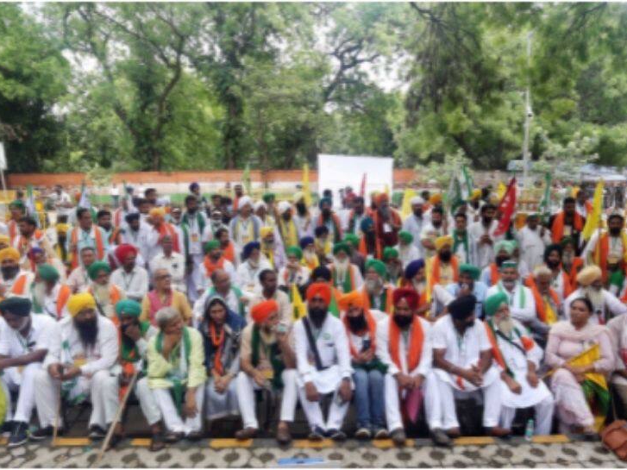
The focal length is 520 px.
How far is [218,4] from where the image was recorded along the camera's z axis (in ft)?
74.9

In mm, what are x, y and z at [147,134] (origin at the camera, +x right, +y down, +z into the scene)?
(-8100, -4900, 25595)

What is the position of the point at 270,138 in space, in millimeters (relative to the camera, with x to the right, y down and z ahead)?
(-2031, -4568, 24561)

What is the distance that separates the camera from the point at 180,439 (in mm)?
4067

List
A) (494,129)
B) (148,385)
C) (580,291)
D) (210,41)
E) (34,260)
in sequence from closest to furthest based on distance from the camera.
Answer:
(148,385), (580,291), (34,260), (494,129), (210,41)

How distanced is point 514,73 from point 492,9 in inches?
150

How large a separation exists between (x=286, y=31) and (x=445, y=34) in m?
16.8

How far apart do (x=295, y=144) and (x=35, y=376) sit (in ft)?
68.6

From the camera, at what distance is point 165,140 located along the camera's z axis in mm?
25794

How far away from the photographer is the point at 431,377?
4129 mm

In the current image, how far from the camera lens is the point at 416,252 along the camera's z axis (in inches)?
284

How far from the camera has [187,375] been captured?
416 cm

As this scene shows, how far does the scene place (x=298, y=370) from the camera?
420cm

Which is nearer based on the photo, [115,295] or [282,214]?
[115,295]

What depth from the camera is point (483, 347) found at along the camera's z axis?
13.7 ft

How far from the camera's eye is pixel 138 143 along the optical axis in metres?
25.7

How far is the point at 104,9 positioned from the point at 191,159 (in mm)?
8460

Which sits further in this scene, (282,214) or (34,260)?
(282,214)

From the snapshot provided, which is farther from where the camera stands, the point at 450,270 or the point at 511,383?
the point at 450,270

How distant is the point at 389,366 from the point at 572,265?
309 centimetres

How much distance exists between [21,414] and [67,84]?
21.5 metres

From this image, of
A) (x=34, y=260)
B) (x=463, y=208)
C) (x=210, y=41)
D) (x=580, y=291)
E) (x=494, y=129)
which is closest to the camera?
(x=580, y=291)

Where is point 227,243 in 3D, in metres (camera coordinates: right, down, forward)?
(-1.12, 0.11, 6.77)
